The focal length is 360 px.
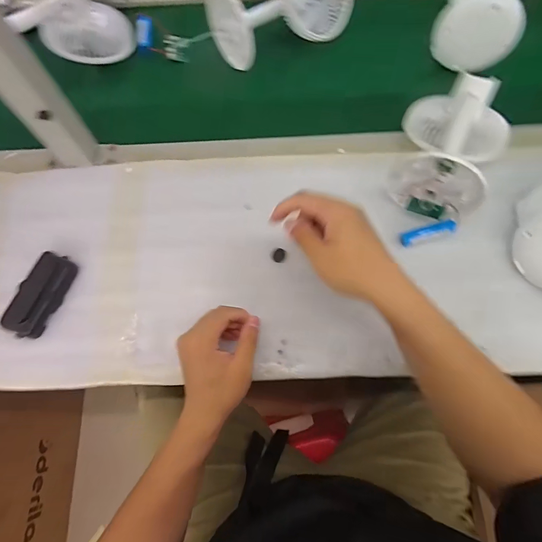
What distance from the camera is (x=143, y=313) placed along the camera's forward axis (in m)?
0.447

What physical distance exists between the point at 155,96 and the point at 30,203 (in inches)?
11.16

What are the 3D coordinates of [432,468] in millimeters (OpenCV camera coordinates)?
(227, 278, 505)

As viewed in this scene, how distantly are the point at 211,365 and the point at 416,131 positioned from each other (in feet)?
1.336

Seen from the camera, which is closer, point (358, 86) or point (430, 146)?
point (430, 146)

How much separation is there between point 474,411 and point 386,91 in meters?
0.519

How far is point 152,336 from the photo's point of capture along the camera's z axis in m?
0.450

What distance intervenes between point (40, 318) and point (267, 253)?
0.289 meters

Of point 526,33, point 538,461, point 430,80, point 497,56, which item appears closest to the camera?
point 538,461

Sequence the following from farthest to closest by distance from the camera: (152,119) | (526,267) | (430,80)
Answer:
(152,119) → (430,80) → (526,267)

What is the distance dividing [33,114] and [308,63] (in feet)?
1.429

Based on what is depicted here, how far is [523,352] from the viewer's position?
17.29 inches

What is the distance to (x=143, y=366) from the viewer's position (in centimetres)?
44.5

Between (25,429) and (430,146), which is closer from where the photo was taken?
(430,146)

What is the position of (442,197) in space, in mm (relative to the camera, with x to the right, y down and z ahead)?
(213, -91, 452)

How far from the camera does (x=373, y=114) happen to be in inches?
24.63

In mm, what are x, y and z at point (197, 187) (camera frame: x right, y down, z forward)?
(-101, -114, 494)

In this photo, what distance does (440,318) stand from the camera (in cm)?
31.3

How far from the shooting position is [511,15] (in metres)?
0.501

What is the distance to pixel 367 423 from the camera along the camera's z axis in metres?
0.596

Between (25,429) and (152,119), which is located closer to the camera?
(152,119)

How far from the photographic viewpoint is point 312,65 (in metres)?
0.628

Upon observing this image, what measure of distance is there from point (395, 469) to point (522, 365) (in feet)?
0.774
